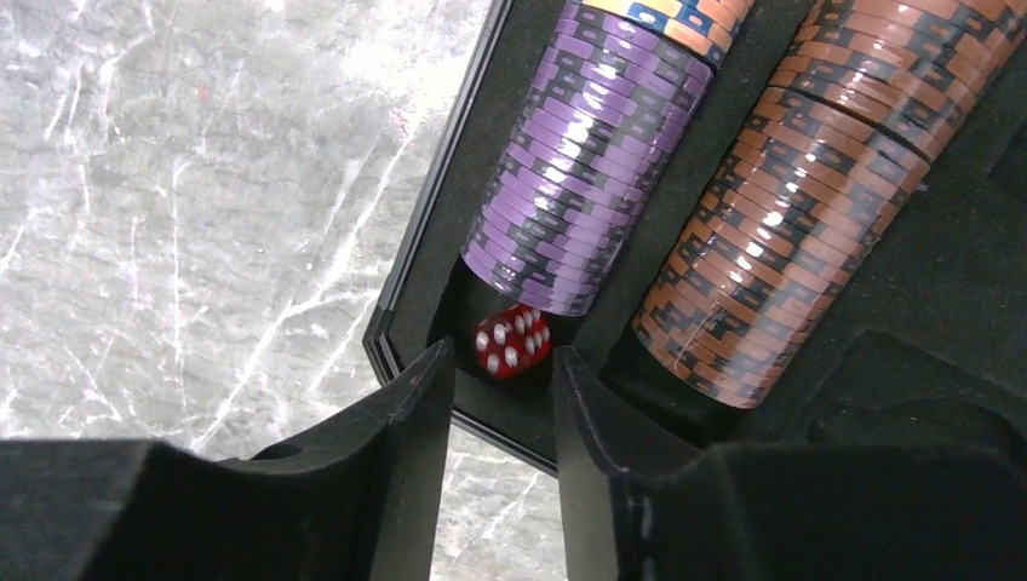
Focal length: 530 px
(1) narrower than 2 inches, the red die? Return a boolean.
Solution: true
(2) distance from camera to the case? Tell me briefly.
Solution: About 5.1 inches from the camera.
